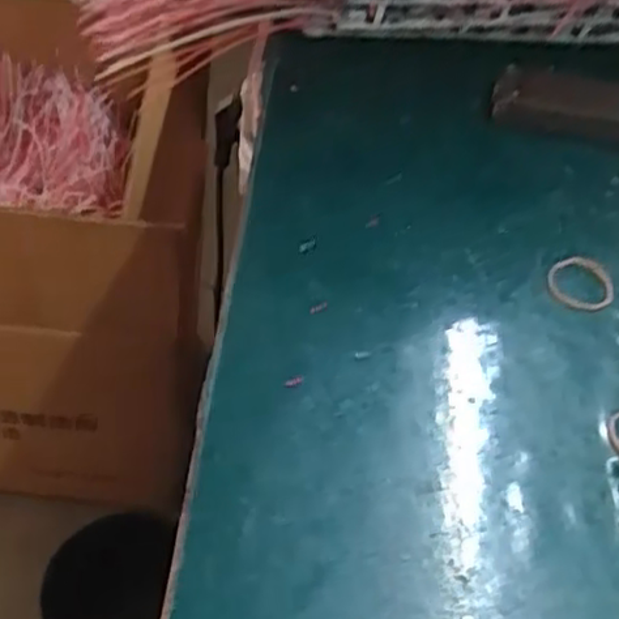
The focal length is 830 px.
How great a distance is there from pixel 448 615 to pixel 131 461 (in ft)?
2.38

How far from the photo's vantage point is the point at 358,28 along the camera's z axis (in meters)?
0.54

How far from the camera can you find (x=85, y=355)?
2.767 ft

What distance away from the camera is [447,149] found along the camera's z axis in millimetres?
507

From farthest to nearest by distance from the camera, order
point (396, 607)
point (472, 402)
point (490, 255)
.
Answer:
1. point (490, 255)
2. point (472, 402)
3. point (396, 607)

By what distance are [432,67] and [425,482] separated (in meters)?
0.29

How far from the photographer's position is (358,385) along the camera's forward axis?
374 mm

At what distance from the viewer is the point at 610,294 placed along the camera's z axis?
0.44m

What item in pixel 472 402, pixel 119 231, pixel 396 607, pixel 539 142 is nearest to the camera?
pixel 396 607

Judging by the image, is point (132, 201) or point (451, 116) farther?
point (132, 201)

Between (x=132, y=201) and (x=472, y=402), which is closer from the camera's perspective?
(x=472, y=402)

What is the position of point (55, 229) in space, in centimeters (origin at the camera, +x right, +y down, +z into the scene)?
(-21.6, -6.7, 70.6)

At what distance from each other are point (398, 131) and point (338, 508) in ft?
0.84

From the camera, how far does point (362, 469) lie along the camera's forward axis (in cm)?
34.5

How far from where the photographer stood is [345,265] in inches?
16.38

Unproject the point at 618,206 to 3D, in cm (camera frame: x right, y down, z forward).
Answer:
(15.3, -4.6, 47.7)

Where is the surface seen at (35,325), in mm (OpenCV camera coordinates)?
(-275, 16, 817)

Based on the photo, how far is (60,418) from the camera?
921 mm

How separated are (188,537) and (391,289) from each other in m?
0.16

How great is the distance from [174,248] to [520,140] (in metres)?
0.32

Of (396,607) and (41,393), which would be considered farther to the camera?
(41,393)

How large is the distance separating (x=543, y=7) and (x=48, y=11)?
47.9cm

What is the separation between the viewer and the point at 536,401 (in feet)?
1.26
